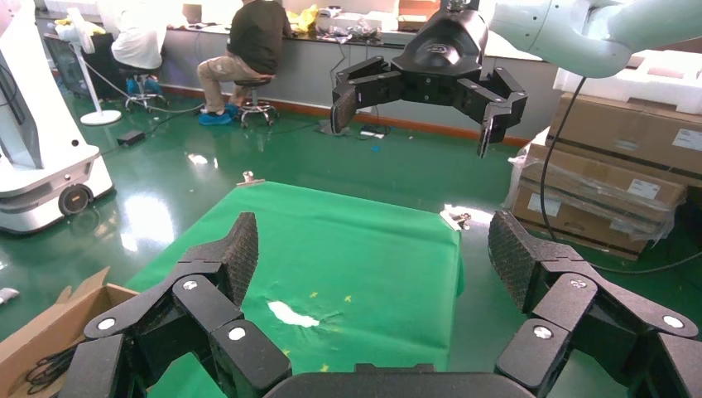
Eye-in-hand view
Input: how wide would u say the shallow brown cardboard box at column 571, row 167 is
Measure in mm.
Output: Looks like 201 mm.
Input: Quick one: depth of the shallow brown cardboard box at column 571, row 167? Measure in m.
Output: 1.71 m or so.
